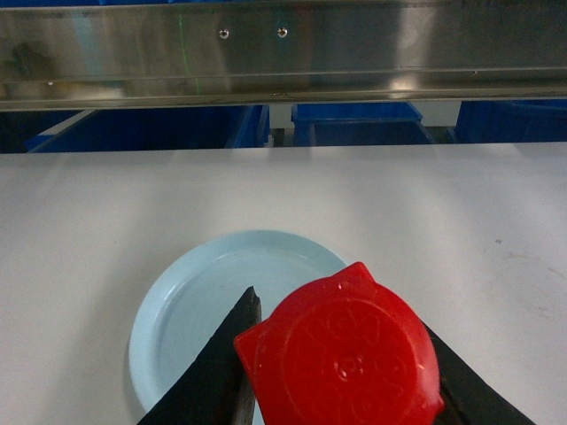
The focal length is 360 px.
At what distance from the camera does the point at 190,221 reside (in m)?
0.376

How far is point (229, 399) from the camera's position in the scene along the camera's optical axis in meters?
0.059

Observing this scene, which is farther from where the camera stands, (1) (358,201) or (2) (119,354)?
(1) (358,201)

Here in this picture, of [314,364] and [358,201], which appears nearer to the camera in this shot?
[314,364]

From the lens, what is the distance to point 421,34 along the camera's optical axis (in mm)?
343

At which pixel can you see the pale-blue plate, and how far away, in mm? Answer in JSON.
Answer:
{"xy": [190, 310], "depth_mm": 291}

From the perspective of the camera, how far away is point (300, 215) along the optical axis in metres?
0.379

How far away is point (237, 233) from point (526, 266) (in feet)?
0.896

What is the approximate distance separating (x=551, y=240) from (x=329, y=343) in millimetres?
386

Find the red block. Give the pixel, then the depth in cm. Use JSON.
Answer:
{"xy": [340, 353], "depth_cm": 6.3}

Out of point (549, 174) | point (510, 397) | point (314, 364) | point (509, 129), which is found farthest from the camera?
point (509, 129)

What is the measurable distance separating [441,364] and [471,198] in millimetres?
381

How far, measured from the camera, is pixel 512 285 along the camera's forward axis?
1.023 ft

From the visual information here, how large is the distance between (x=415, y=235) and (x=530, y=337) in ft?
0.421

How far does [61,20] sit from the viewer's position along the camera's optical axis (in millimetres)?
324

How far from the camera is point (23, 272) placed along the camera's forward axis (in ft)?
1.097

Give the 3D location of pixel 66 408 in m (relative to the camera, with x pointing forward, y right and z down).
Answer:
(0.244, -0.156, 0.132)

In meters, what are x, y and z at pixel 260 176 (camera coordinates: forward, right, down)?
(0.432, -0.035, -0.053)

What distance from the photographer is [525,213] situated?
0.381 metres
